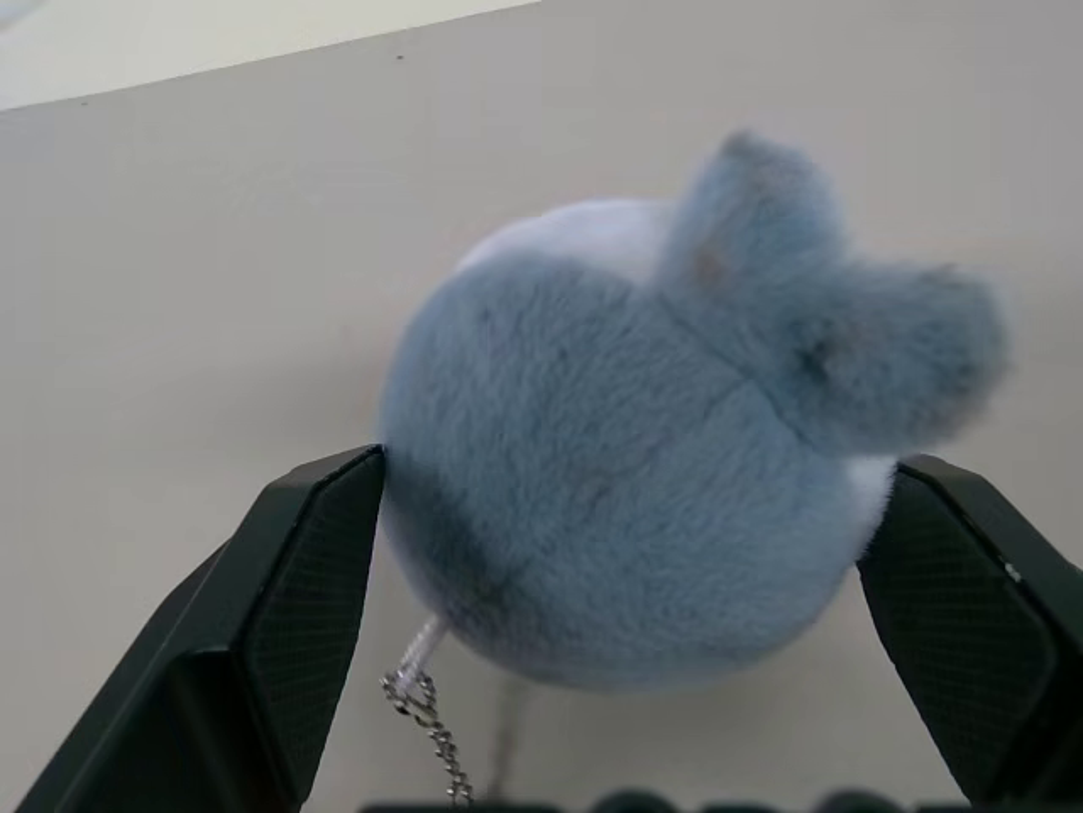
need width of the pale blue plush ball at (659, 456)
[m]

0.063 m.

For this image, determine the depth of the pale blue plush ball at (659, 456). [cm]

7.7 cm.

